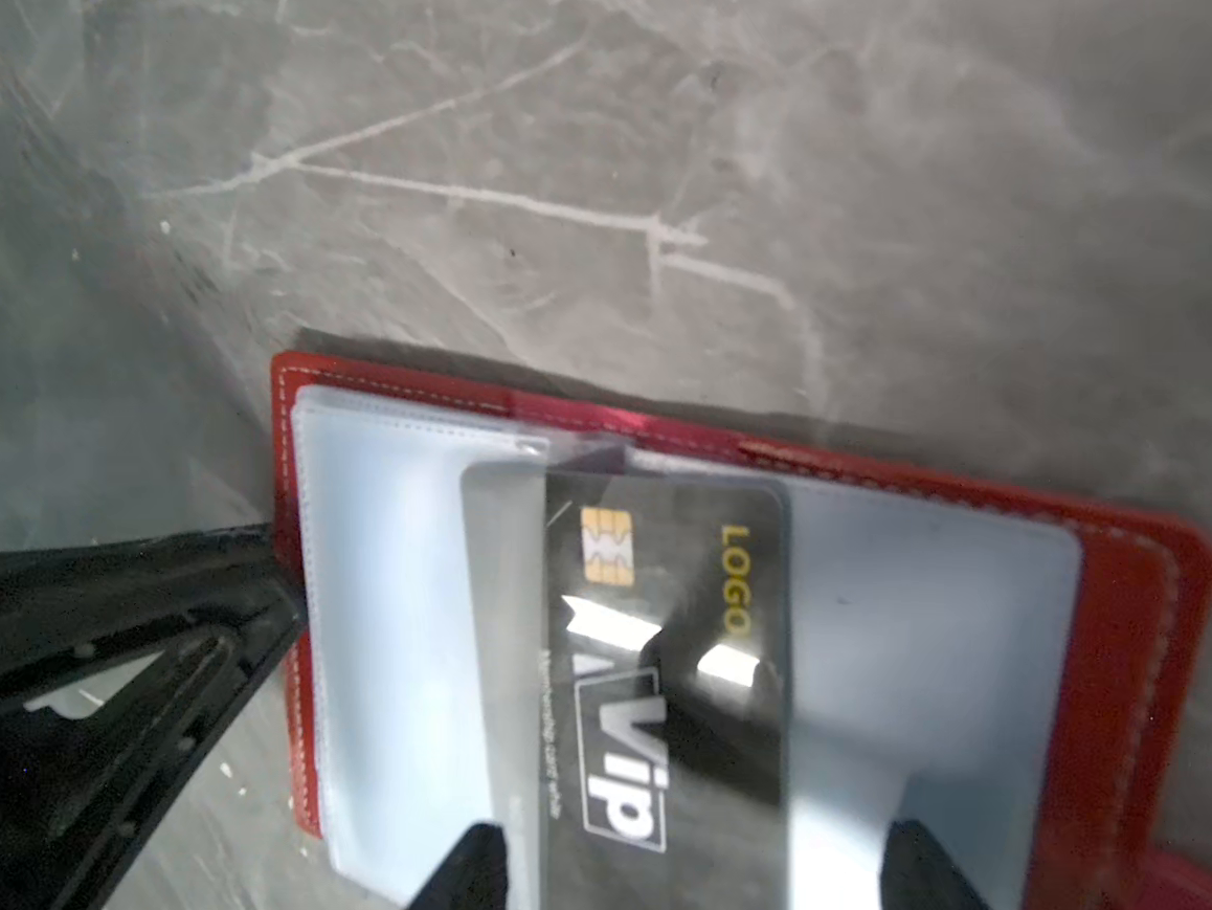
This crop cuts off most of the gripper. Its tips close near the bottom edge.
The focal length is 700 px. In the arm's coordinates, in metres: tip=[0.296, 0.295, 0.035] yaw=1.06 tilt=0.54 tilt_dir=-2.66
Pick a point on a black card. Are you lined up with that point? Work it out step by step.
Black card: at (672, 719)
Going straight down, the gripper lands at: (721, 798)
Offset right in the image ≈ -0.009 m
Offset up in the image ≈ 0.011 m
Image right, in the arm's axes = (cos(yaw), sin(yaw)) = (cos(1.06), sin(1.06)) = (0.489, 0.872)
Image up, in the arm's axes = (-sin(yaw), cos(yaw)) = (-0.872, 0.489)
Move = offset right * image right + offset up * image up = -0.009 * (0.489, 0.872) + 0.011 * (-0.872, 0.489) = (-0.014, -0.002) m
Goal = tip + move = (0.296, 0.295) + (-0.014, -0.002) = (0.282, 0.293) m
Length of the move = sqrt((-0.014)^2 + (-0.002)^2) = 0.014 m
Lined up (within 0.02 m)? 0.014 < 0.02, so yes
